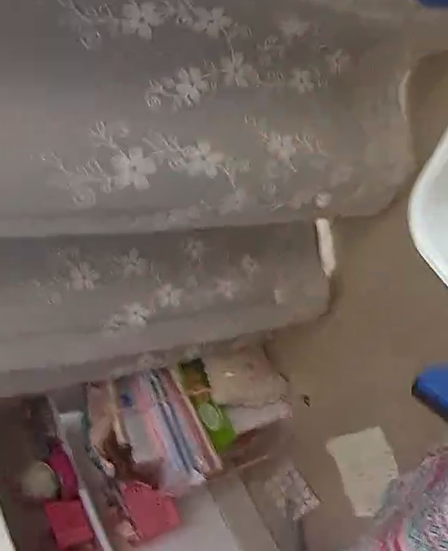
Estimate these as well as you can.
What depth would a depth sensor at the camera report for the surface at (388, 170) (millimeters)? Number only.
563

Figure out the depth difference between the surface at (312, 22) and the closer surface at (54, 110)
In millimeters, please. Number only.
57

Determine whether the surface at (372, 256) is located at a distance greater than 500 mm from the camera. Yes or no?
yes

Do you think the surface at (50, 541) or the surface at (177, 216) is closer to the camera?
surface at (177, 216)

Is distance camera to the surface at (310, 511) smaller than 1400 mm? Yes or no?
yes

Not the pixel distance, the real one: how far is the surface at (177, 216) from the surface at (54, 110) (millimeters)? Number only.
157

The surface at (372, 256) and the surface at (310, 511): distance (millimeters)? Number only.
640

